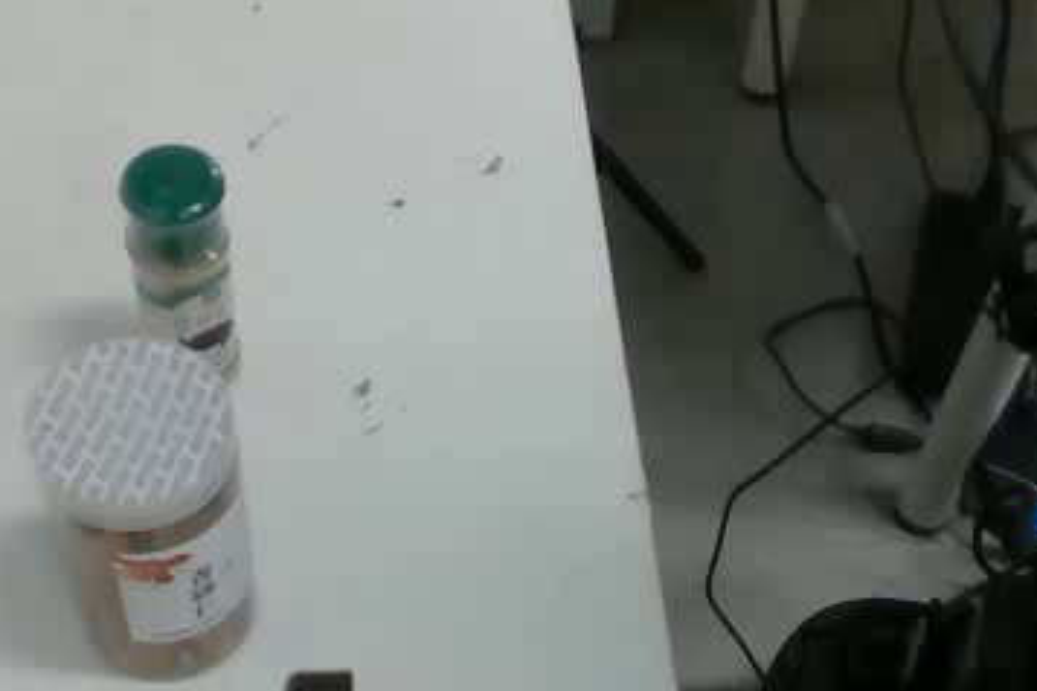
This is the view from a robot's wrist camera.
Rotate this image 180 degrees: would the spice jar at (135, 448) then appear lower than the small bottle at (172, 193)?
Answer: No
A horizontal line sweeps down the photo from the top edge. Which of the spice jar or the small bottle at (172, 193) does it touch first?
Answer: The small bottle
